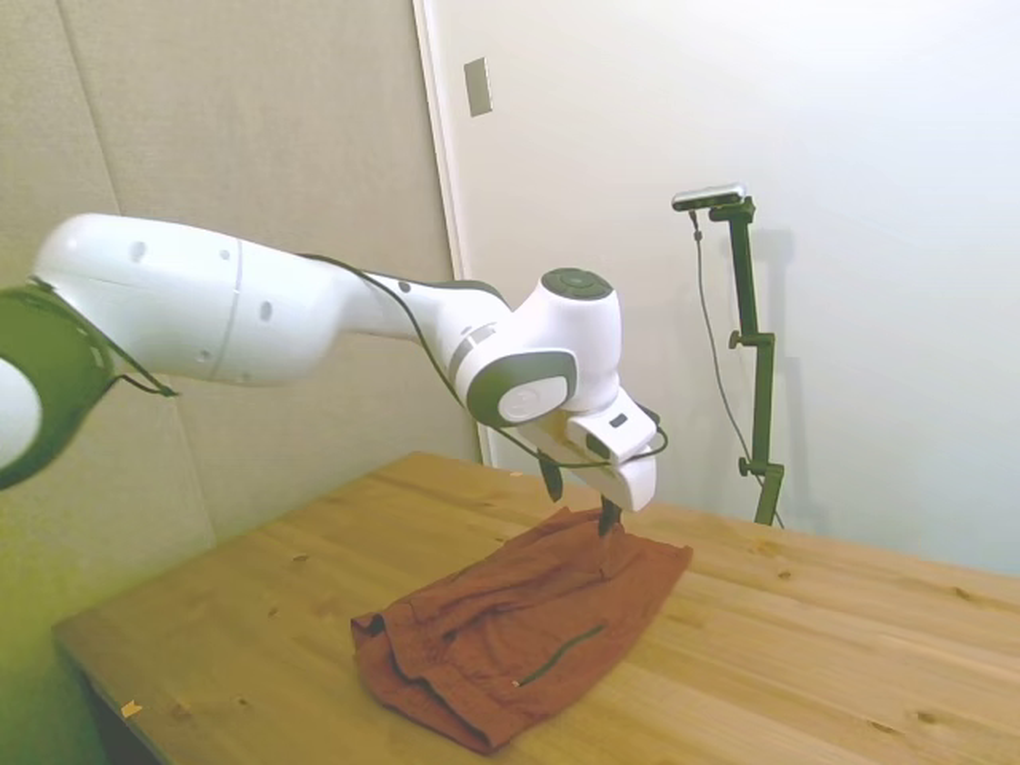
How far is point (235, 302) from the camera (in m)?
0.428
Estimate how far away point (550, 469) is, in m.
0.784
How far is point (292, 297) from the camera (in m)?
0.440
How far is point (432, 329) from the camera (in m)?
0.635
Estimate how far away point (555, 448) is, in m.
0.736
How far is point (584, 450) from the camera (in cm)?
69.7
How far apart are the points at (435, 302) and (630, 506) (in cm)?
30.0
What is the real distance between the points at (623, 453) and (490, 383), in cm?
16.4
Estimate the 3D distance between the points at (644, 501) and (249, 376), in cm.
42.1
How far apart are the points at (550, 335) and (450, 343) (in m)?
0.102
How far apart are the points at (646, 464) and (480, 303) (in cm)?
23.9
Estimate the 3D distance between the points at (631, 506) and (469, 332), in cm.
25.9
